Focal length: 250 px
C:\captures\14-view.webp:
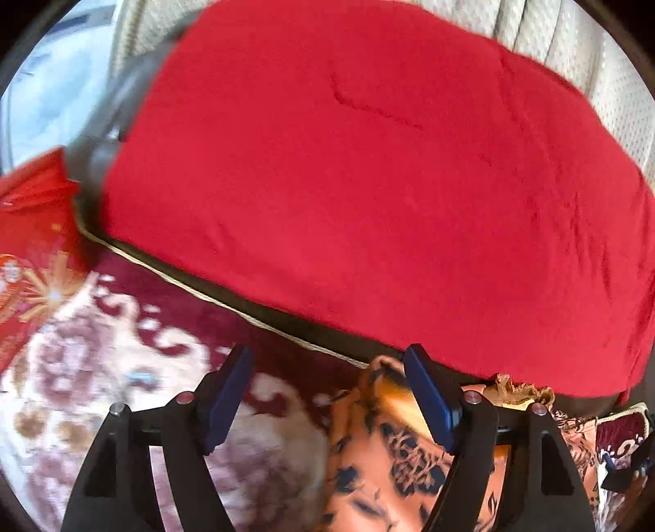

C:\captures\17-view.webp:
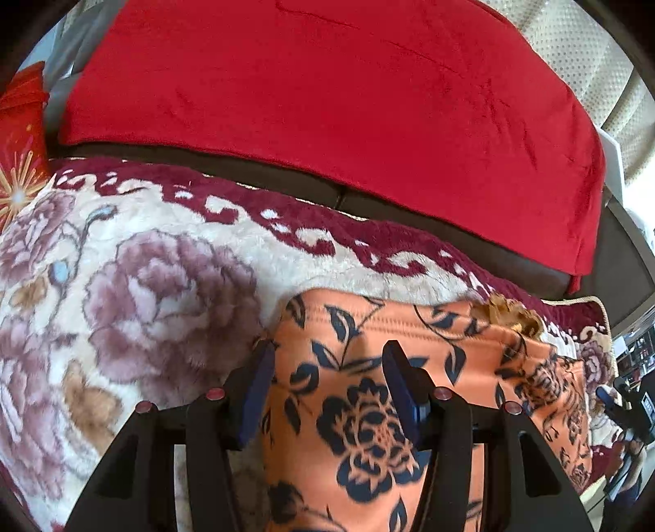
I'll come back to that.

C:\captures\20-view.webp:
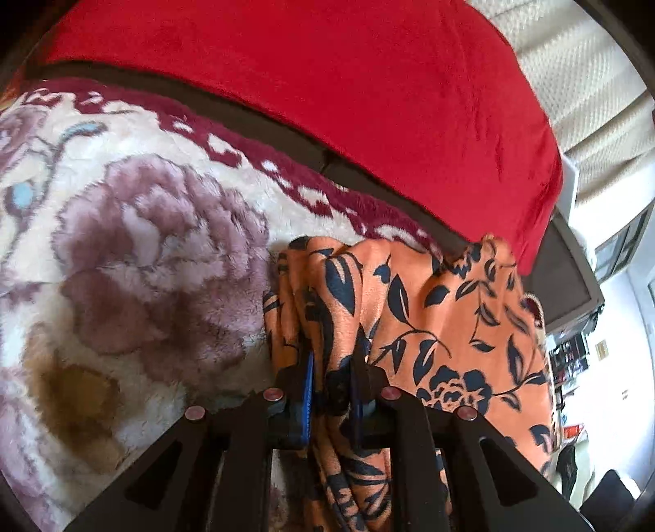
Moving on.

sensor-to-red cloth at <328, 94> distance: 23.2 cm
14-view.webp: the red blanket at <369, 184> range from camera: 23.9 cm
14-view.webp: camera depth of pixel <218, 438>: 6.7 cm
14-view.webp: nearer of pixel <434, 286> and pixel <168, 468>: pixel <168, 468>
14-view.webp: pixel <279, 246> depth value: 24.8 cm
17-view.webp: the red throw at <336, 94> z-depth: 24.9 cm
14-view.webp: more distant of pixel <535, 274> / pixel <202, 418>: pixel <535, 274>
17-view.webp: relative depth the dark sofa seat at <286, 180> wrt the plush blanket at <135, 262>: 13.5 cm
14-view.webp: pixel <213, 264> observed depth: 25.4 cm
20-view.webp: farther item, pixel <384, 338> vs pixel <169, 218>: pixel <384, 338>
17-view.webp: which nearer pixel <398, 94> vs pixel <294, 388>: pixel <294, 388>
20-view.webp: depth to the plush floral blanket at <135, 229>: 9.0 cm
